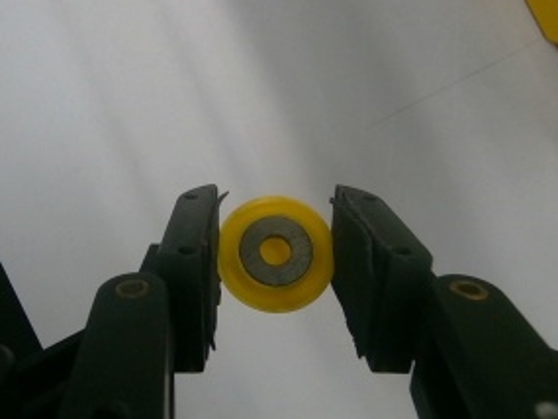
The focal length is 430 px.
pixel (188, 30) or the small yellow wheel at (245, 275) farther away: pixel (188, 30)
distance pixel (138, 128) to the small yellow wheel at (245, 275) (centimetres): 16
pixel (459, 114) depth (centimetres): 24
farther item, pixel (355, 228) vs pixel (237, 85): pixel (237, 85)
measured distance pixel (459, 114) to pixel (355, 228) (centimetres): 18
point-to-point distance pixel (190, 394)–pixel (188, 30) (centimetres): 20
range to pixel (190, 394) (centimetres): 23
